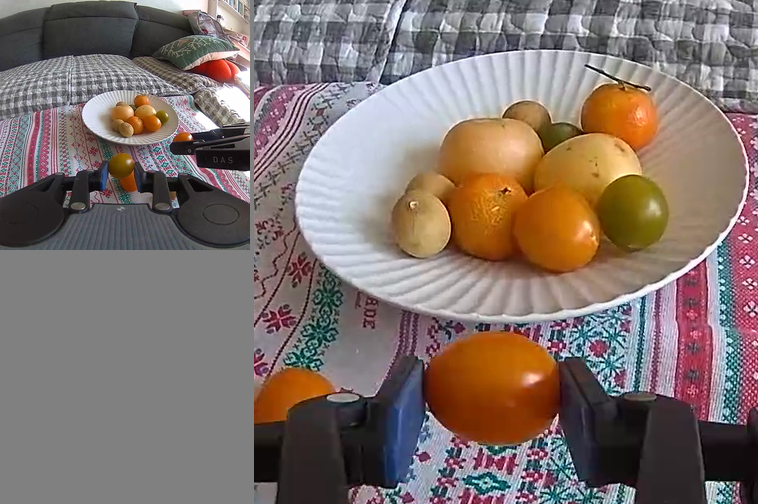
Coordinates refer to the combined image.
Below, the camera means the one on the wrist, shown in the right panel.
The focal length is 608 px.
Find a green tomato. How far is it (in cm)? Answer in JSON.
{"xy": [631, 212], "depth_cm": 23.4}
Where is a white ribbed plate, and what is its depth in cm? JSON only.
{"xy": [706, 198], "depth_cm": 25.2}
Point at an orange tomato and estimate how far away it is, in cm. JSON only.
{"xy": [492, 386], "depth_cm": 12.8}
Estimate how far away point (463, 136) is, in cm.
29.0
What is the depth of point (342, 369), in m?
0.247
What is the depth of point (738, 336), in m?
0.221
